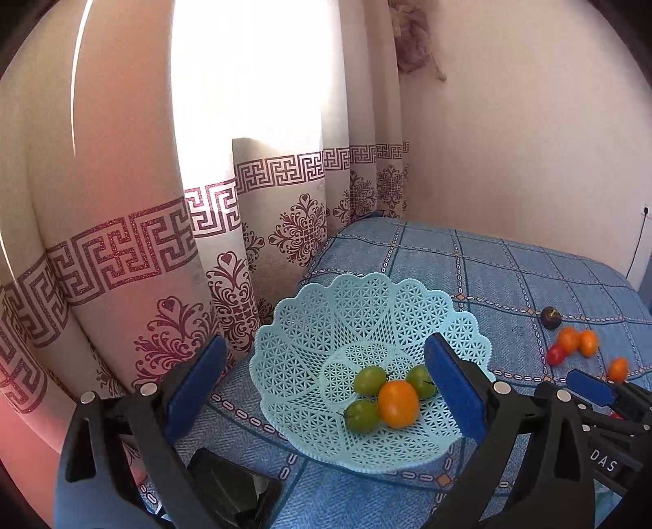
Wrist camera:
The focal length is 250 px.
How far away from the viewer does point x=449, y=132 sit?
A) 49.8 in B) 35.5 in
B) 35.5 in
How far away from the viewer does point x=245, y=193 sit?
A) 7.3 in B) 15.0 in C) 3.6 in D) 1.7 in
B) 15.0 in
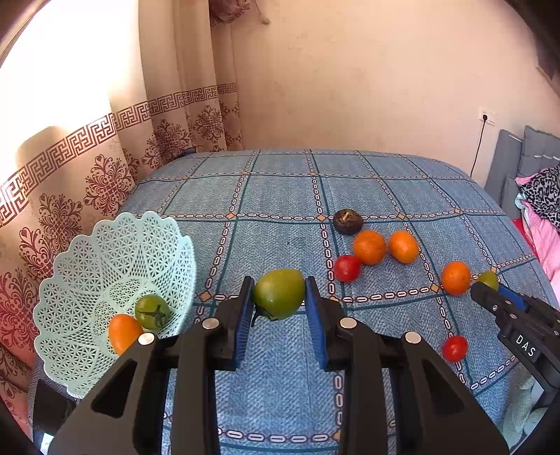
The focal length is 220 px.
How far away from the viewer does point x=226, y=255 sit?
A) 5.6 in B) 9.7 in
B) 9.7 in
How far away from the viewer does point x=272, y=378 sit?
A) 5.6 in B) 9.5 in
A) 5.6 in
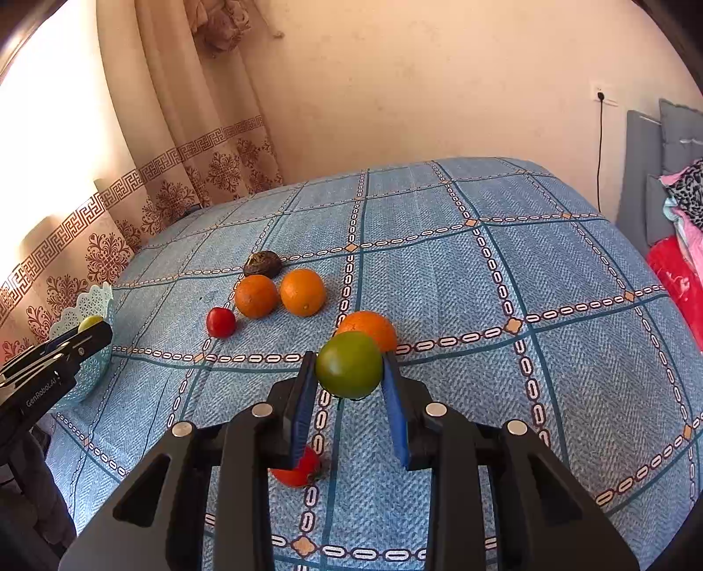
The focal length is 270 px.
How far away from the viewer does point x=251, y=481 sit?
A) 1.9 in B) 4.0 in
A) 1.9 in
How far away from the viewer does point x=368, y=69 sit?
A) 9.9 in B) 30.2 in C) 17.3 in
B) 30.2 in
